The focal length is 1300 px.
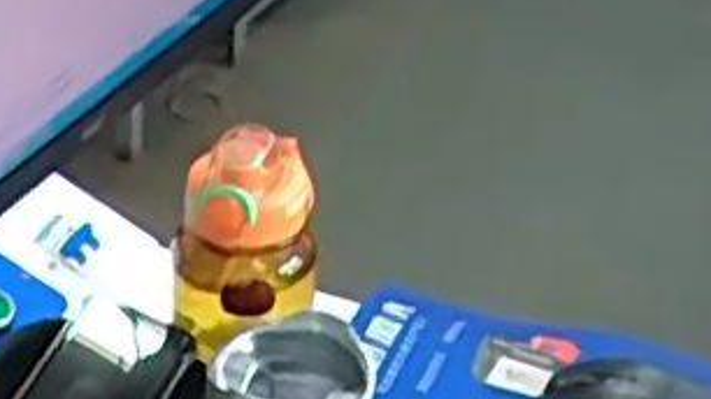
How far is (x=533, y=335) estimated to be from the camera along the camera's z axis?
2.828 feet

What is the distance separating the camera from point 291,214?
730 millimetres

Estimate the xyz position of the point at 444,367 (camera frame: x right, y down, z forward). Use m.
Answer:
(0.056, 0.107, 0.827)

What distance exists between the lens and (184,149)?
6.799 ft

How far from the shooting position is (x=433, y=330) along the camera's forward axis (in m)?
0.868

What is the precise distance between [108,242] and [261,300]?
0.158 meters

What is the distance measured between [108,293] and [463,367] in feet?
0.758

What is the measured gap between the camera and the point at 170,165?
2.070 meters

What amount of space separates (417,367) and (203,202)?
0.206 m

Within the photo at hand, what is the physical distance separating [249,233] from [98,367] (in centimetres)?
13.7

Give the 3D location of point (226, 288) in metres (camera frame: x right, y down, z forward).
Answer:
(-0.074, 0.051, 0.739)

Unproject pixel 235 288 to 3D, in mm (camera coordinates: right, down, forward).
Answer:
(-68, 51, 738)

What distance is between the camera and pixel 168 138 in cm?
207.3

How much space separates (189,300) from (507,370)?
0.208 m

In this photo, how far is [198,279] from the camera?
76.7cm

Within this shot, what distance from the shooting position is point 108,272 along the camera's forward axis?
0.833 metres

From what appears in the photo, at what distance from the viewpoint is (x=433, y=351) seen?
849 mm

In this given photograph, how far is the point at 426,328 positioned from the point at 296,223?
0.171m
